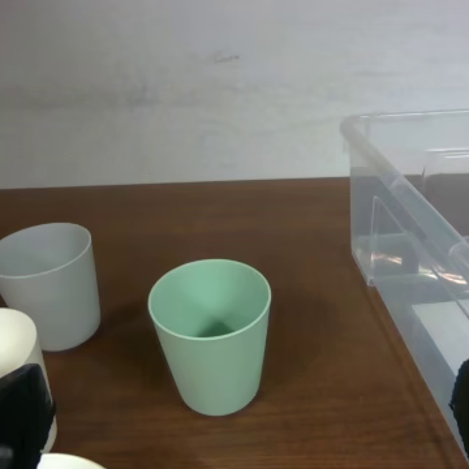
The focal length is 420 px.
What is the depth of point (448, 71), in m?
0.556
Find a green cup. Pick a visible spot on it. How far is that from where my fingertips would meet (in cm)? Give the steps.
Where the fingertips would meet: pixel (251, 385), depth: about 9.5 cm
Green cup: pixel (210, 295), depth: about 30.5 cm
Ahead = object depth - fingertip depth = 30.5 - 9.5 = 21.0 cm
Right of the fingertips: about -3.2 cm
Down from the fingertips: about 0.9 cm
Distance = sqrt(ahead^2 + right^2 + down^2) = sqrt(21.0^2 + (-3.2)^2 + 0.9^2) = 21.3 cm
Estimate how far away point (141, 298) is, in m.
0.398
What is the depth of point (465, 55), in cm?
54.7
